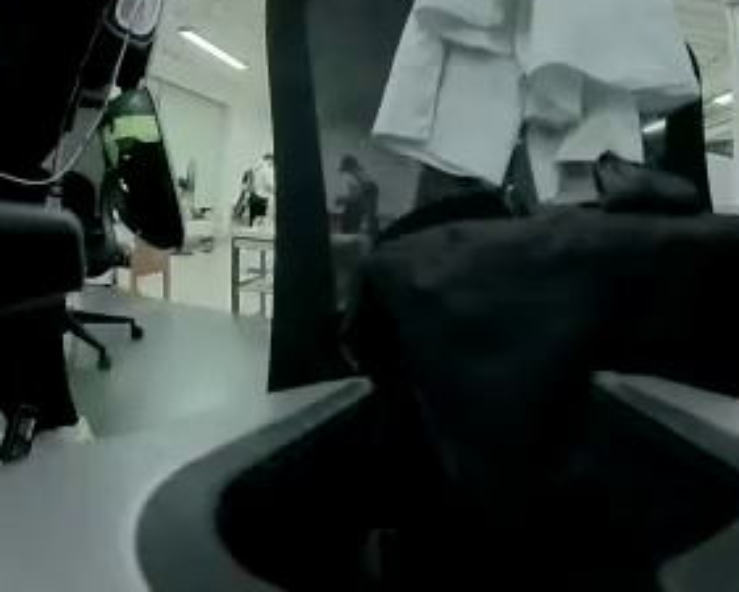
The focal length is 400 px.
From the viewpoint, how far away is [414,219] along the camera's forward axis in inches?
12.32

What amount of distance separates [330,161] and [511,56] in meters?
0.180

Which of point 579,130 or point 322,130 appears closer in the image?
point 579,130

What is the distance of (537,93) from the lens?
241 millimetres

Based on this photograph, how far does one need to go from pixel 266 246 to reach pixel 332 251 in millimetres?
2271

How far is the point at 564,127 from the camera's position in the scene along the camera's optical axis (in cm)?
26.4

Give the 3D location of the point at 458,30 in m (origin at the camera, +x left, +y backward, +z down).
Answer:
(-0.064, -0.271, -0.216)

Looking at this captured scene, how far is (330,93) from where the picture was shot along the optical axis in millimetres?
323

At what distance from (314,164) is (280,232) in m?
0.062

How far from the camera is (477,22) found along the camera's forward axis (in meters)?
0.265

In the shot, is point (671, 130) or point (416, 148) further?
point (671, 130)

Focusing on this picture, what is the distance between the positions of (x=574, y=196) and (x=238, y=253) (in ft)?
8.031

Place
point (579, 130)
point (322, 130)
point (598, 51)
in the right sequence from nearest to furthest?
point (598, 51), point (579, 130), point (322, 130)

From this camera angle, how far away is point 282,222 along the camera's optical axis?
1.010 feet

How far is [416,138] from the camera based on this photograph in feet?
0.954

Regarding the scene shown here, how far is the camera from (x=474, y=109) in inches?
11.42

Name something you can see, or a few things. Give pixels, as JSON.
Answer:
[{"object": "bystander", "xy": [38, 98]}, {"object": "white garment", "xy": [524, 43]}]

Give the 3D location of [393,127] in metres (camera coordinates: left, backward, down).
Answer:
(-0.014, -0.286, -0.127)
